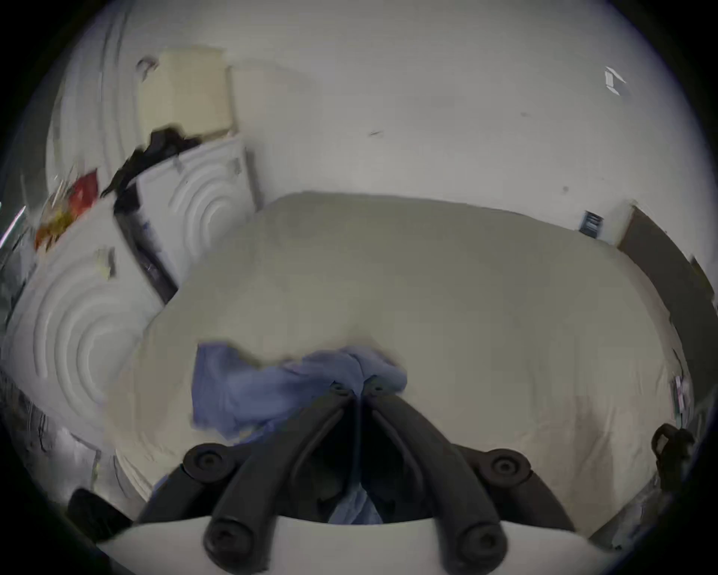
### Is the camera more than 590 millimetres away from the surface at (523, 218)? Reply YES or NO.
YES

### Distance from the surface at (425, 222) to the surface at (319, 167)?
569 millimetres

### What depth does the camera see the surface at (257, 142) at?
816 millimetres

